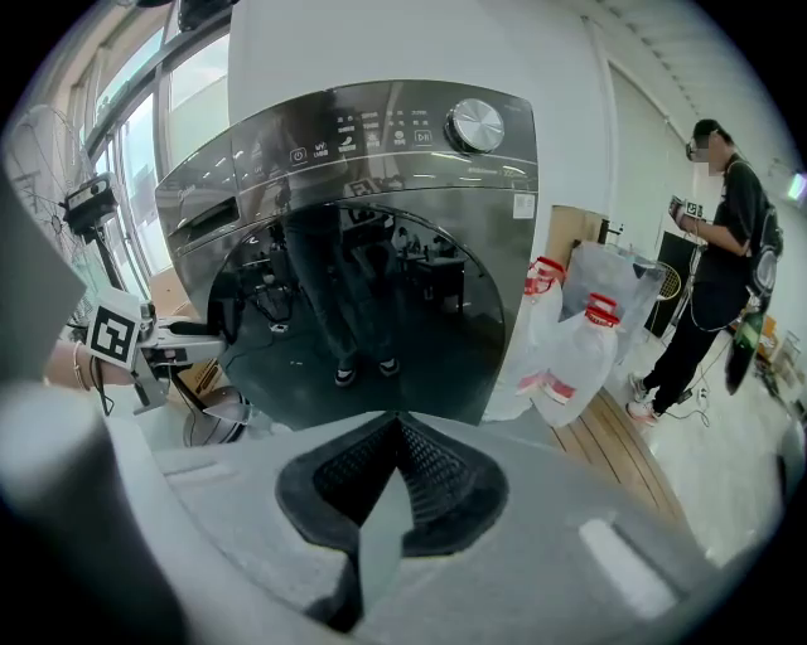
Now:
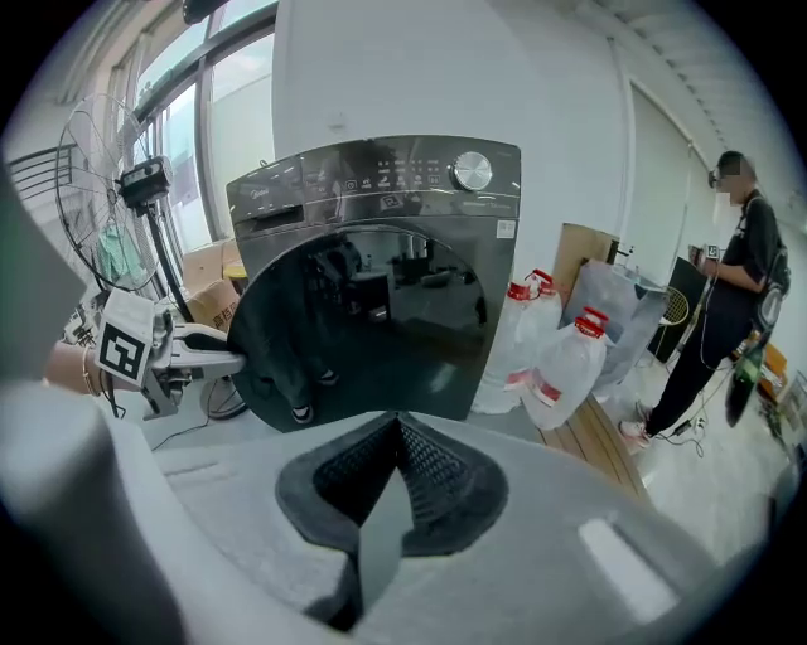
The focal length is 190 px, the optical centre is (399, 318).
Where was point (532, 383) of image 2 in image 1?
[543, 382]
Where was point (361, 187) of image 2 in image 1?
[313, 155]
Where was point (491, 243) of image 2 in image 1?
[505, 226]
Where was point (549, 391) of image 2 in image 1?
[561, 388]
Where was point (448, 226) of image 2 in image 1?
[446, 203]
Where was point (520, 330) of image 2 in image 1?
[533, 330]
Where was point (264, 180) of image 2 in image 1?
[191, 179]
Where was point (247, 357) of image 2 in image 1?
moved
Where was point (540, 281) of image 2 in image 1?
[541, 269]
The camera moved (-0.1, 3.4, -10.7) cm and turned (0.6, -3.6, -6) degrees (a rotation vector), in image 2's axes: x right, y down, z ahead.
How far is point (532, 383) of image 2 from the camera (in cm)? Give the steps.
Match in image 1: (543, 382)
Lens distortion: too large to triangulate
Depth by eye ≈ 68.8 cm
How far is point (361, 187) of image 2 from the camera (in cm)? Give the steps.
Match in image 1: (313, 155)
Lens distortion: too large to triangulate
Depth by eye ≈ 27.2 cm
